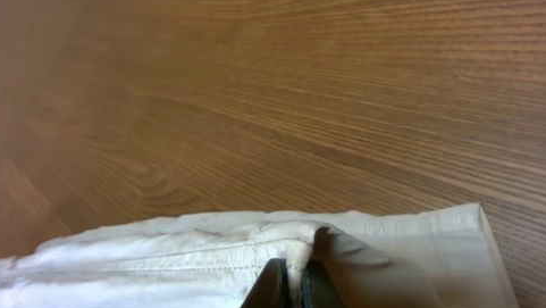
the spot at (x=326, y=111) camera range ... 12.7 inches.
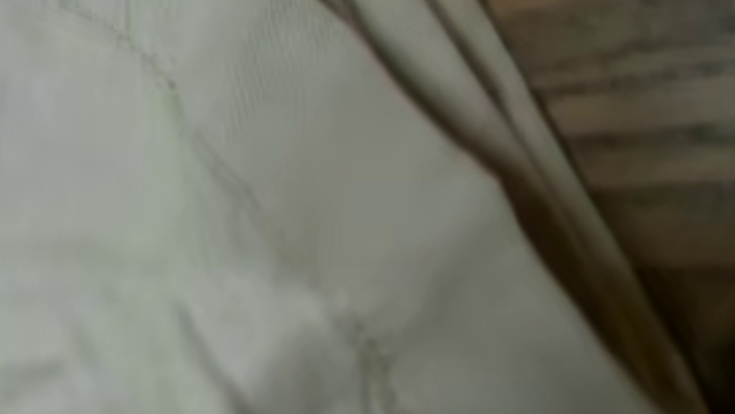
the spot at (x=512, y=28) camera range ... 4.4 inches.
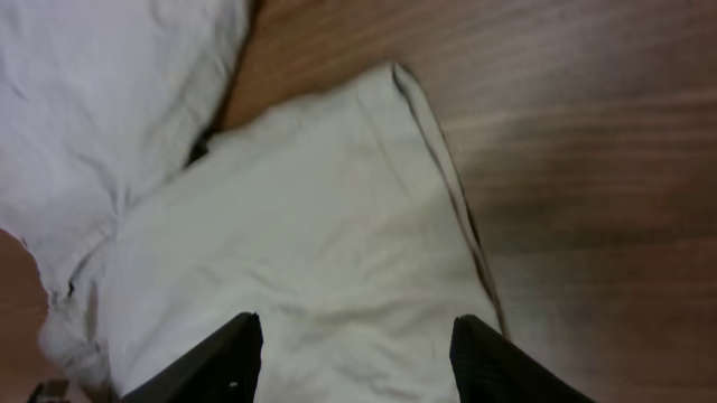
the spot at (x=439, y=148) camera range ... 9.2 inches.
